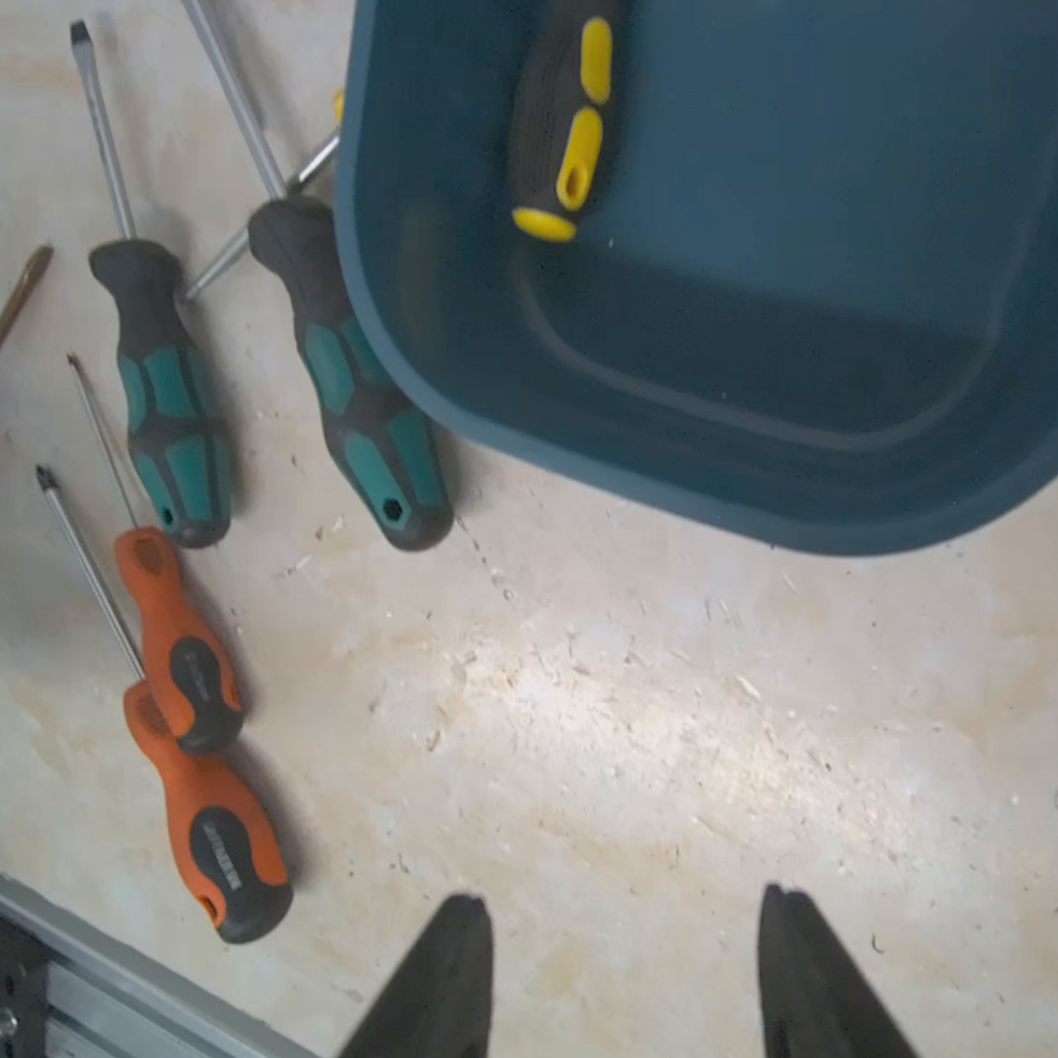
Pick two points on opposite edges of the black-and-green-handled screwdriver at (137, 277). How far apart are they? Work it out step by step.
True size ≈ 17.9 cm
Edges: (74, 22), (205, 546)
Apparent size = √((205 - 74)² + (546 - 22)²) = 540 px
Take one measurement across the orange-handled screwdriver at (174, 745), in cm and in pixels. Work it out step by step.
True size ≈ 19.8 cm
Edges: (36, 470), (267, 931)
Apparent size = √((267 - 36)² + (931 - 470)²) = 516 px
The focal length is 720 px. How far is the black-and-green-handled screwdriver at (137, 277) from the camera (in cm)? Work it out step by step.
Distance from the camera = focal length × true size / apparent size = 720 × 17.9 / 540 = 23.9 cm
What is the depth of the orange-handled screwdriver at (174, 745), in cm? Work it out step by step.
Distance from the camera = focal length × true size / apparent size = 720 × 19.8 / 516 = 27.6 cm
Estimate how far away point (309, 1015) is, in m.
0.293
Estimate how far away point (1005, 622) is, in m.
0.191
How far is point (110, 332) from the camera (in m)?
0.282
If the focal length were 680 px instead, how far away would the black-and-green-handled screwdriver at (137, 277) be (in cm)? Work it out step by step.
Distance from the camera = focal length × true size / apparent size = 680 × 17.9 / 540 = 22.5 cm
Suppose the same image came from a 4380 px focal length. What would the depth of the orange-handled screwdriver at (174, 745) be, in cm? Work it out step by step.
Distance from the camera = focal length × true size / apparent size = 4380 × 19.8 / 516 = 168.1 cm
